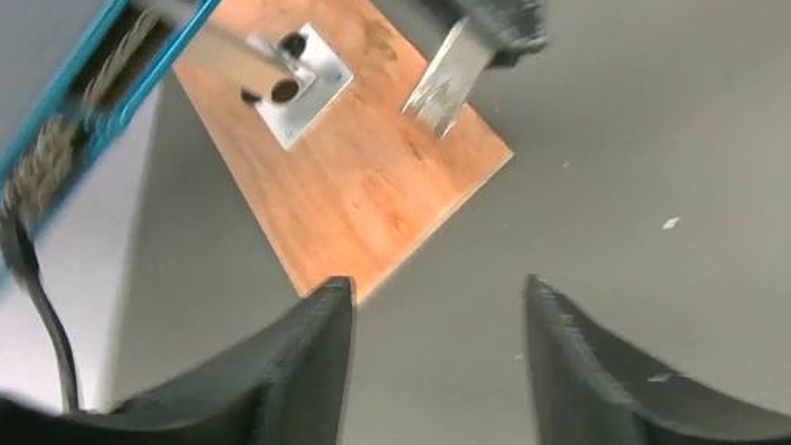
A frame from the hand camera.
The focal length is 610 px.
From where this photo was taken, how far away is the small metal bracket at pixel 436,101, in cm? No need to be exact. about 16 centimeters
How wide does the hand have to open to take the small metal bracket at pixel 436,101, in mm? about 13 millimeters
